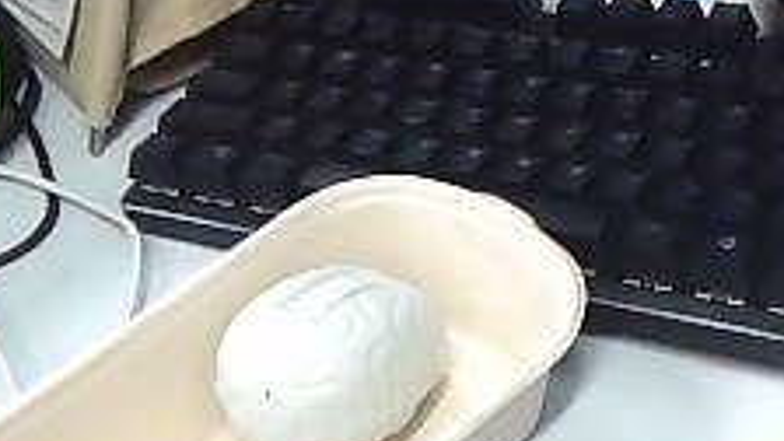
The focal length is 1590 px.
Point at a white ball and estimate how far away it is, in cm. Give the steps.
Pixel: (327, 362)
Edges: (230, 412), (436, 309)
Size in the image = √((436 - 230)² + (412 - 309)²) = 230 px
Real size ≈ 6.9 cm
Distance = focal length · real size / size in the image = 1590 · 6.9 / 230 = 47.7 cm
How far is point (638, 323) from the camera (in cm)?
50.0
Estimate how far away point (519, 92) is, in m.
0.554
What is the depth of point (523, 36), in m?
0.576
